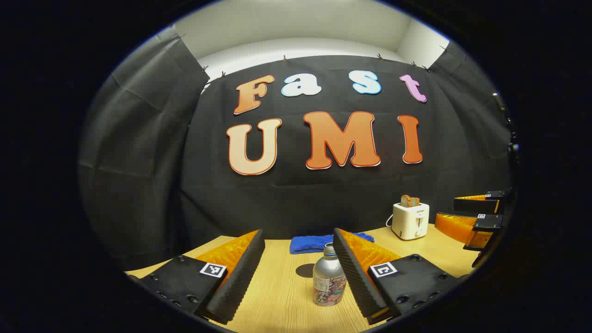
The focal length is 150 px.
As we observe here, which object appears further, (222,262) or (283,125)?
(283,125)

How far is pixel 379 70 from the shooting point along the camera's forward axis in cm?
69.9

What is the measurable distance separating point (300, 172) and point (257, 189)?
21.1 cm

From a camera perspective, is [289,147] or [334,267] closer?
[334,267]

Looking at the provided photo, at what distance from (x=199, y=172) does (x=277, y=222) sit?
50.6cm

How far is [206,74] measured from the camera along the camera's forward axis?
929 millimetres

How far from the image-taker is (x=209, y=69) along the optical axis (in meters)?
0.998

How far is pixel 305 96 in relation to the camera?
0.725m

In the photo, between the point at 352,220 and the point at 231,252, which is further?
the point at 352,220

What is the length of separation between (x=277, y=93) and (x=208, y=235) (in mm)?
998

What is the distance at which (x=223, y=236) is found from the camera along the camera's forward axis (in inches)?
24.44

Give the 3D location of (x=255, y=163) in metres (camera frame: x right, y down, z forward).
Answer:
(-0.186, -0.028, 0.661)

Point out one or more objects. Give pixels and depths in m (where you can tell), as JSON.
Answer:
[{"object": "silver water bottle", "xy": [329, 277]}, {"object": "white toaster", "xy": [411, 221], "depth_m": 0.403}, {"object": "blue cloth", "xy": [319, 243], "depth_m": 0.504}, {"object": "wooden table", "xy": [282, 296]}]

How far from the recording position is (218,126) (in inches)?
29.81

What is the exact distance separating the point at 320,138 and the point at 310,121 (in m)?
0.114

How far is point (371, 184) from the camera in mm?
620

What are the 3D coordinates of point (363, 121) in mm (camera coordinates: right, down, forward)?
(330, -260, 636)

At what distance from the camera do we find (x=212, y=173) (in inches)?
26.55
